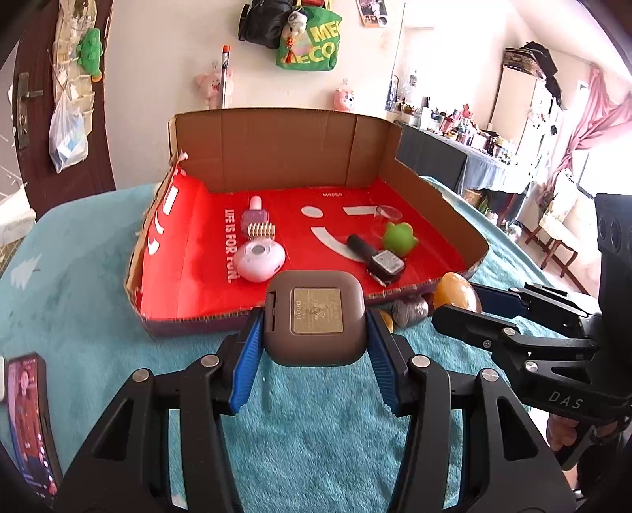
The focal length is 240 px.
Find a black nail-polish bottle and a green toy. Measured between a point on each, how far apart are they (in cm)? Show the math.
Black nail-polish bottle: pixel (375, 258), depth: about 26.2 cm
Green toy: pixel (399, 236), depth: about 28.7 cm
Offset in the image plane: about 4.6 cm
Depth offset = 28.7 - 26.2 = 2.5 cm
Total distance = sqrt(offset in the image plane^2 + depth offset^2) = sqrt(4.6^2 + 2.5^2) = 5.2 cm
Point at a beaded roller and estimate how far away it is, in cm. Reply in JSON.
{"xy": [262, 230], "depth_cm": 26.9}
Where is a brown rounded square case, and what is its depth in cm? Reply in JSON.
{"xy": [313, 316], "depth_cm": 10.8}
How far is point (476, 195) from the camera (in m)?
1.79
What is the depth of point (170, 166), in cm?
28.1
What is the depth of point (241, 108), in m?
0.29
